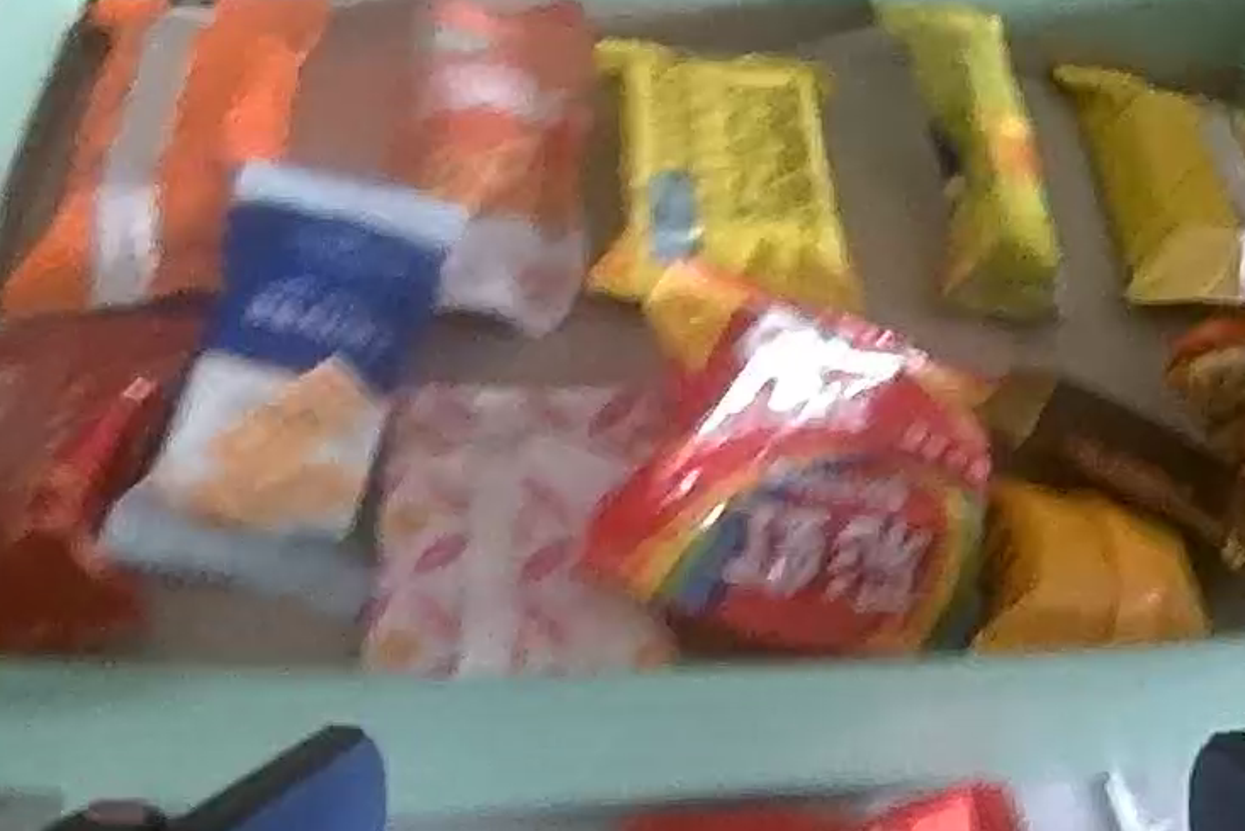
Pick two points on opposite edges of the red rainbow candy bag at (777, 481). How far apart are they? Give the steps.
Actual size ≈ 6.5 cm
Endpoints: (671, 418), (964, 591)
Apparent size = √((964 - 671)² + (591 - 418)²) = 340 px
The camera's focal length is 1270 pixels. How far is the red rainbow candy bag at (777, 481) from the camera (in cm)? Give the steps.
Distance from the camera = focal length × actual size / apparent size = 1270 × 6.5 / 340 = 24.3 cm
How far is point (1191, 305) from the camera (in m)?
0.338
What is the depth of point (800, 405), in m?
0.243
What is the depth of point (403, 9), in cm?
33.5
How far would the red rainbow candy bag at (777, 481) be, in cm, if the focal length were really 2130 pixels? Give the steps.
Distance from the camera = focal length × actual size / apparent size = 2130 × 6.5 / 340 = 40.7 cm
